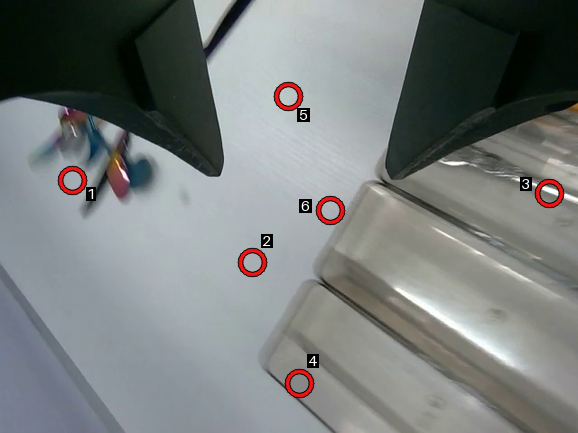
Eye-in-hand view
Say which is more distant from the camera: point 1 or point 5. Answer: Point 1
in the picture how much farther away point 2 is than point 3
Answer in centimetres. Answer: 9.4 cm
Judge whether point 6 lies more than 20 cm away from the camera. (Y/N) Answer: Y
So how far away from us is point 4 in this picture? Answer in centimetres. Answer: 30.0 cm
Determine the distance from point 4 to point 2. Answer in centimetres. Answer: 11.3 cm
